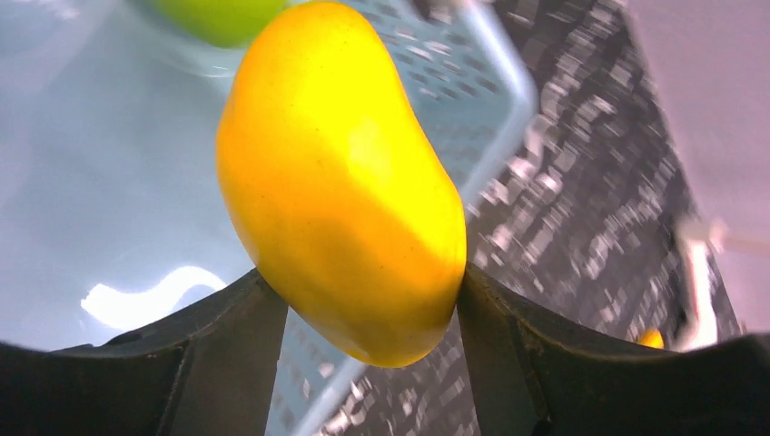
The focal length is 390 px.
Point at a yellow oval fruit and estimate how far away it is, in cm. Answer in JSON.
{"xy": [343, 202], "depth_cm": 8.5}
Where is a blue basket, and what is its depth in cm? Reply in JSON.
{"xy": [468, 85], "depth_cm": 22.2}
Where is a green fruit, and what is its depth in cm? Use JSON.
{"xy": [225, 22], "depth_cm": 16.5}
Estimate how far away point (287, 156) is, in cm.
8.1
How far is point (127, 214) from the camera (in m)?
0.20
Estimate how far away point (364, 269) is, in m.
0.10
